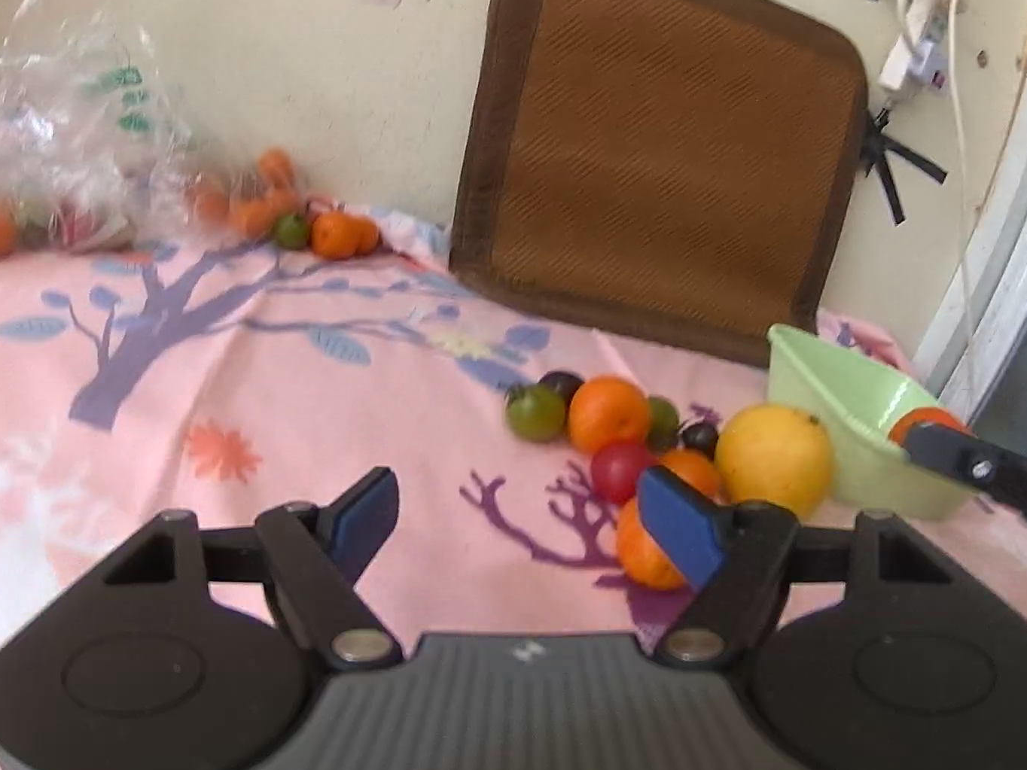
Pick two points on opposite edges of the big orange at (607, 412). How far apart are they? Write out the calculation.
True size ~ 3.9 cm
Opposite edges: (568, 422), (647, 403)
Size in the image = sqrt((647 - 568)**2 + (422 - 403)**2) = 81 px
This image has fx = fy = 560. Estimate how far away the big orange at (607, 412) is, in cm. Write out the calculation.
Depth = focal length * true size / size in the image = 560 * 3.9 / 81 = 27.0 cm
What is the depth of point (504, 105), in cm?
43.4
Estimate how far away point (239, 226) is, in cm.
36.4
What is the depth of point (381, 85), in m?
0.421
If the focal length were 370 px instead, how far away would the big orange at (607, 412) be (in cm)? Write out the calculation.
Depth = focal length * true size / size in the image = 370 * 3.9 / 81 = 17.8 cm
